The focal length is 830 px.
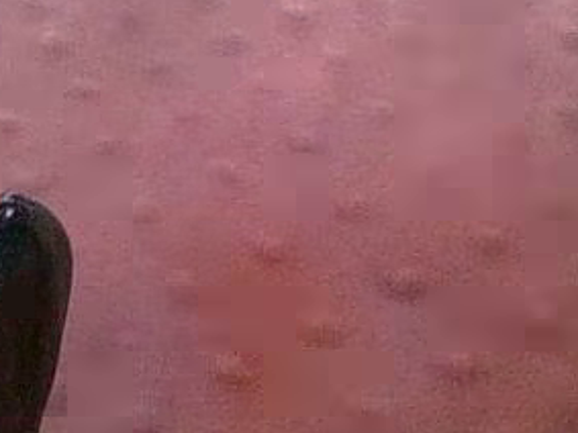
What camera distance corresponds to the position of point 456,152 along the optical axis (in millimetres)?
182

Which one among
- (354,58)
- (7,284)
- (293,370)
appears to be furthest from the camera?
(354,58)

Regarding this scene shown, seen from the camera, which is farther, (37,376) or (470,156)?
(470,156)

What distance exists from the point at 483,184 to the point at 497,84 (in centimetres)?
3.0

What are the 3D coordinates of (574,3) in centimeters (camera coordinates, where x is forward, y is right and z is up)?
(21.6, 7.4, 5.6)

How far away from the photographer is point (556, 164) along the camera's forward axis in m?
0.183

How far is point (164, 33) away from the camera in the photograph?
204mm

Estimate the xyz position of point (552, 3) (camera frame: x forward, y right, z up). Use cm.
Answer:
(21.5, 6.8, 5.5)

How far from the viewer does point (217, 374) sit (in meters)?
0.159

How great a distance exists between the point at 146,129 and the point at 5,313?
10.8 cm

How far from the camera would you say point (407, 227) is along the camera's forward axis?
172mm

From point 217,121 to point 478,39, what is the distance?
6.8 centimetres

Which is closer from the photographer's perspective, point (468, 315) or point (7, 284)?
point (7, 284)

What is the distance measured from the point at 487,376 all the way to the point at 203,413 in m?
0.054

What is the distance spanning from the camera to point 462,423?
0.158m

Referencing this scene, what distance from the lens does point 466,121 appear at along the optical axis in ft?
0.612

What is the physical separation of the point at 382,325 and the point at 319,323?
12 mm

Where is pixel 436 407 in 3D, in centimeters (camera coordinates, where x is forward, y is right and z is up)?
(15.8, 2.7, -3.5)

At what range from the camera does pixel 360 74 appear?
19.4cm

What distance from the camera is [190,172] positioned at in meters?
0.177

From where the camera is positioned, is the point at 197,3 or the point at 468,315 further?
the point at 197,3

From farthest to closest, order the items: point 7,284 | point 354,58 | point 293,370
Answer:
point 354,58, point 293,370, point 7,284

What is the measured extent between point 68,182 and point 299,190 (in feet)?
0.163
